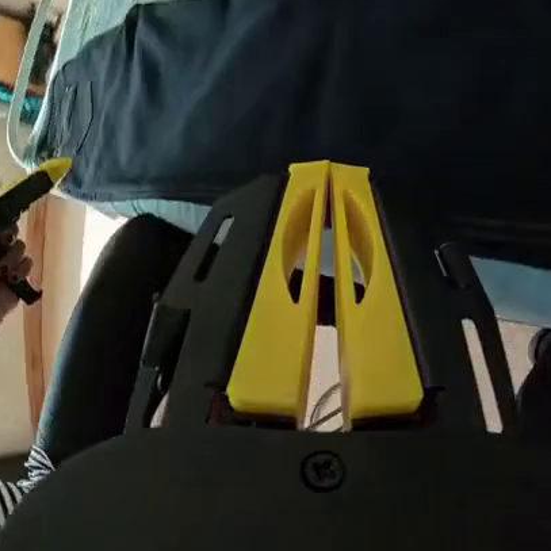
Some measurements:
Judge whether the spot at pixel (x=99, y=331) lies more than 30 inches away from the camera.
nope
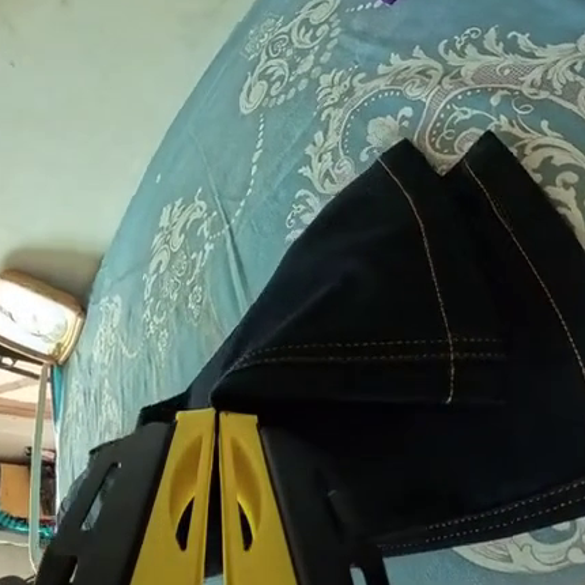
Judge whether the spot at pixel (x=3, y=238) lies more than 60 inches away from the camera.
nope
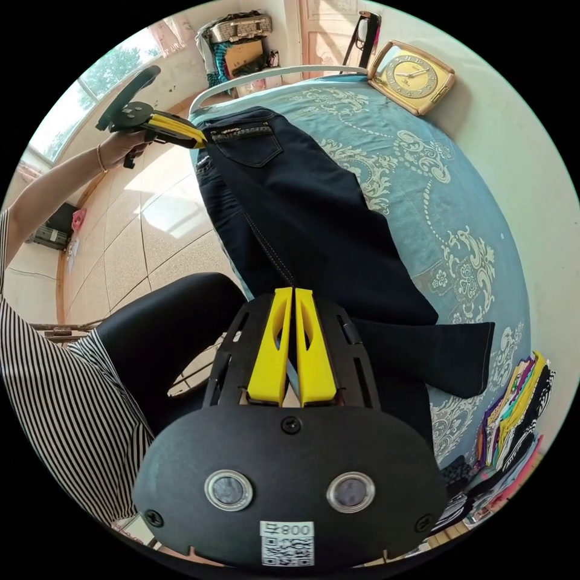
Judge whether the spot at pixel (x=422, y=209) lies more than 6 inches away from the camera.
yep
